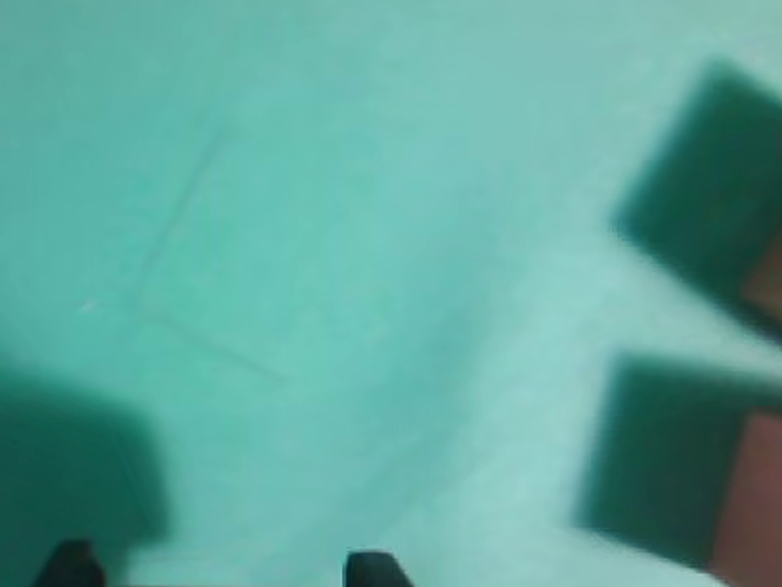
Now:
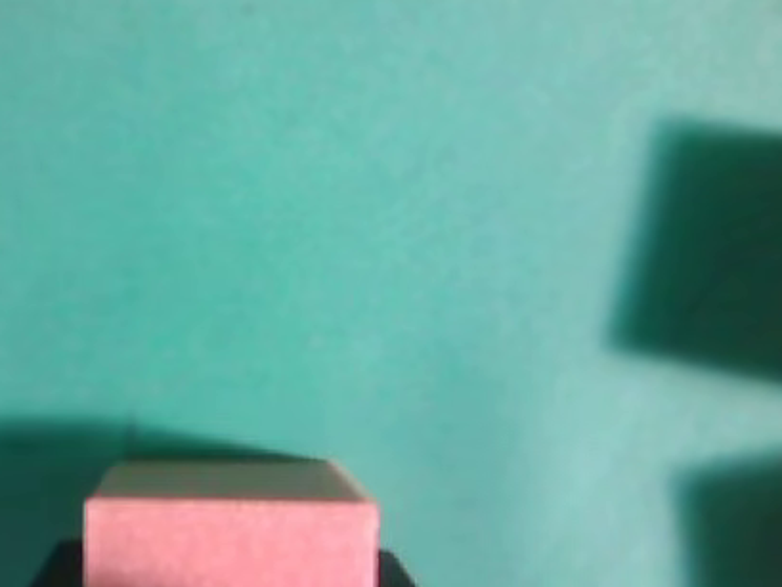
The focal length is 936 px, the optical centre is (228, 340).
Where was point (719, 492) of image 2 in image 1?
[646, 384]
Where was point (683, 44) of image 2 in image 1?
[742, 16]
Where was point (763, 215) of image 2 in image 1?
[753, 173]
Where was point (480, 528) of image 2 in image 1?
[457, 345]
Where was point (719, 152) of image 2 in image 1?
[739, 110]
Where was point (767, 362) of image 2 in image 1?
[716, 291]
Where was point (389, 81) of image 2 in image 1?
out of view
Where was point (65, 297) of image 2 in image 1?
[203, 17]
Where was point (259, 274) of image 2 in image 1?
[365, 63]
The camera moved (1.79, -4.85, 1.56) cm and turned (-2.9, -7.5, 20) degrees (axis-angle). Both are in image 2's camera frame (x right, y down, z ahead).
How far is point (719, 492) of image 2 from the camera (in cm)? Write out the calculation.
In image 1: (646, 384)
Lens distortion: small
With the camera's turn undone = (646, 384) rotated by (2.9, 7.5, -20) degrees = (782, 160)
Shift in y = 160 - 492 = -332 px
Pixels from centre = 160 - 340 = -180 px
Depth = (focal length * move down - pixels from centre * move ahead) / shift = (936 * (-4.85) - (-180) * 1.56) / (-332) = (-4539.6 - (-280.8)) / (-332) = -4258.8 / (-332) = 12.8 cm
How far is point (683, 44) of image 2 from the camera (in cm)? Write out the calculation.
In image 1: (742, 16)
Lens distortion: small
With the camera's turn undone = (742, 16) rotated by (2.9, 7.5, -20) degrees = (756, -262)
Shift in y = -262 - 44 = -306 px
Pixels from centre = -262 - 340 = -602 px
Depth = (focal length * move down - pixels from centre * move ahead) / shift = (936 * (-4.85) - (-602) * 1.56) / (-306) = (-4539.6 - (-939.12)) / (-306) = -3600.48 / (-306) = 11.8 cm
